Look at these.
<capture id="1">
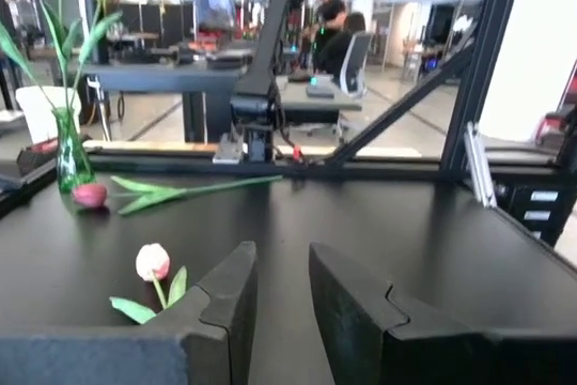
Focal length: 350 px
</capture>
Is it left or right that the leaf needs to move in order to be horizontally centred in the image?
Right

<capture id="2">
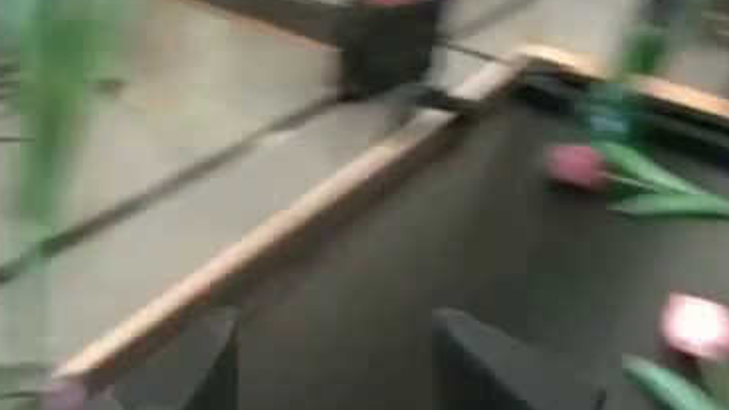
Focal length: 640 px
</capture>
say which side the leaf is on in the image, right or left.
Right

